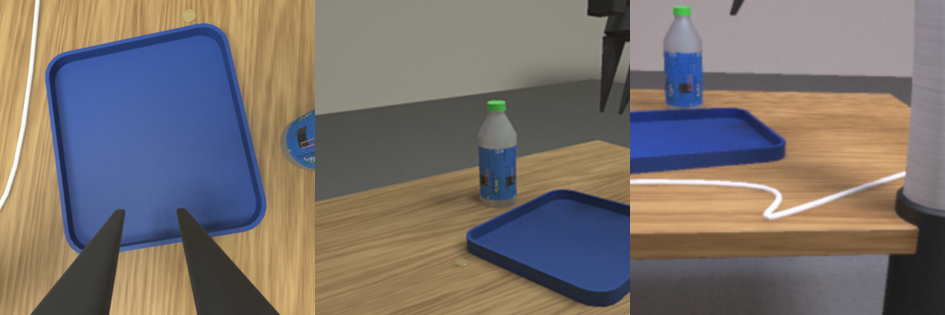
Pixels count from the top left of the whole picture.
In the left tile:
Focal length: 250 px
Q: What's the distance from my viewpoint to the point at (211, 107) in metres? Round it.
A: 0.32 metres
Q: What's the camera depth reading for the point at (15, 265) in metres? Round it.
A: 0.30 metres
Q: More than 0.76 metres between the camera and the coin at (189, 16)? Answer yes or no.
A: No
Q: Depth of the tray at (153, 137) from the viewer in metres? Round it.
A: 0.31 metres
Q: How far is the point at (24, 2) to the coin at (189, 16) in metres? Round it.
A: 0.24 metres
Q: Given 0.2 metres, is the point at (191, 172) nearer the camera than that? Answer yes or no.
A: No
